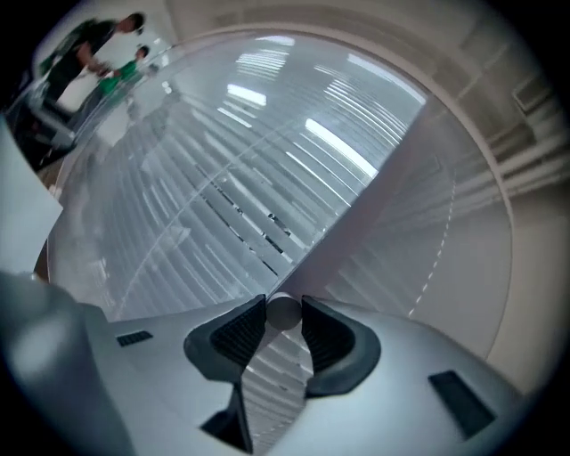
The picture puts the point at (x=307, y=273) at a depth of twelve centimetres.
The range from the camera to the point at (x=280, y=105) is nineteen centimetres.
The small round grey knob at (x=284, y=313) lies at roughly ten centimetres from the camera.
The point at (x=170, y=232) appears at a camera distance of fifteen centimetres.
